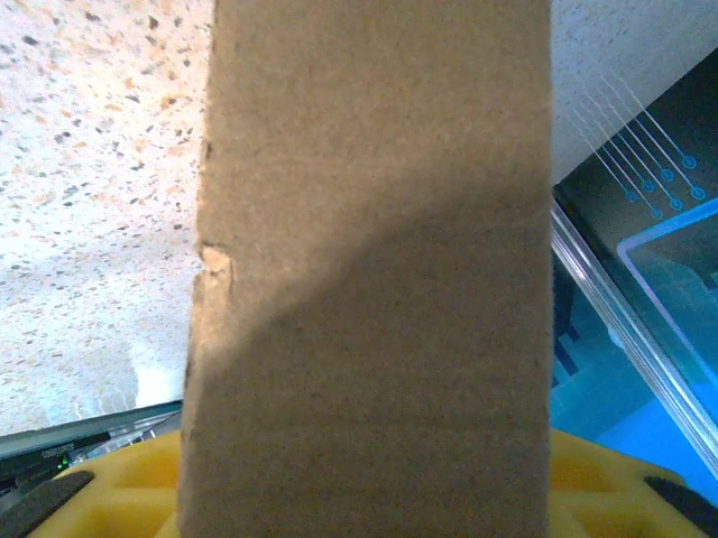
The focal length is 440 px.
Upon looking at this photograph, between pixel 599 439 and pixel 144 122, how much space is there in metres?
0.856

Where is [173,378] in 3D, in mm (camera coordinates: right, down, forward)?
(-184, 109, 432)

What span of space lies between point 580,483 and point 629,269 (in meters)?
0.770

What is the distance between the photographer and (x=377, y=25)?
50 millimetres

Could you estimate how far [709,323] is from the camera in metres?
0.627

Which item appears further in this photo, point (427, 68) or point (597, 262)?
point (597, 262)

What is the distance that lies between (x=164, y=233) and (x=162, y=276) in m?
0.041

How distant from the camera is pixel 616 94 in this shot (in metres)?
0.379

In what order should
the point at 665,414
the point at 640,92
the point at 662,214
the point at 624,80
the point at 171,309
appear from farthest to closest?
the point at 665,414
the point at 662,214
the point at 640,92
the point at 624,80
the point at 171,309

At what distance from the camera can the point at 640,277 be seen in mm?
705

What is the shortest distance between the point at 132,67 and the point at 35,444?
1.295 ft

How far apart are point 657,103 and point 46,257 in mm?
637

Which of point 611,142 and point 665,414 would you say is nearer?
point 611,142

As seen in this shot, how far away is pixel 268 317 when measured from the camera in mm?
50

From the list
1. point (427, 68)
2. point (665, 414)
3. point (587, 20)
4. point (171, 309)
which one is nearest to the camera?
point (427, 68)

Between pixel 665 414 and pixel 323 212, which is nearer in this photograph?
pixel 323 212

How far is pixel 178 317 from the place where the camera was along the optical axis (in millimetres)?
268

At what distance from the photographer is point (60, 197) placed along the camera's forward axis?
116 millimetres

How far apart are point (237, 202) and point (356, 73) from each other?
20mm

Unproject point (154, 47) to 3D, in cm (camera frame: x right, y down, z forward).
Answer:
(-4.3, -4.7, 9.2)

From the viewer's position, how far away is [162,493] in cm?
5.9

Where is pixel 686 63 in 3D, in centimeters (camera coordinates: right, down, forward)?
(32.0, -20.1, 42.3)

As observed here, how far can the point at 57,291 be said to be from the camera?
0.160m
